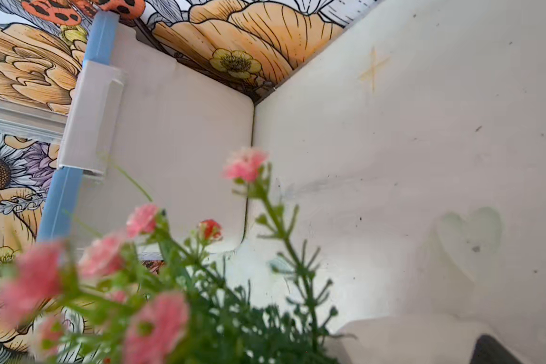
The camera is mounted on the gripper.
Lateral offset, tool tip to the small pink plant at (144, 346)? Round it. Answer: left by 4cm
